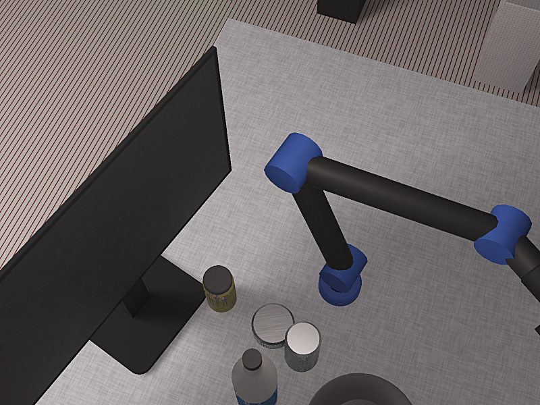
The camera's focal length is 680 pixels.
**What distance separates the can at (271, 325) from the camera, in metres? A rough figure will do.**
about 1.3 m

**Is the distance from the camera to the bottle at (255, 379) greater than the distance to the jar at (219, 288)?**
no

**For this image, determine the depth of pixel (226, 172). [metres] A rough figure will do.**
about 1.3 m

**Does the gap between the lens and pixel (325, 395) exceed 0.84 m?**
yes

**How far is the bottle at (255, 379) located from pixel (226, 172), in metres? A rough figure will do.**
about 0.4 m

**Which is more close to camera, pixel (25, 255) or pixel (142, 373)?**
pixel (25, 255)

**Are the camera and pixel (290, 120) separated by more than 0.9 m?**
yes

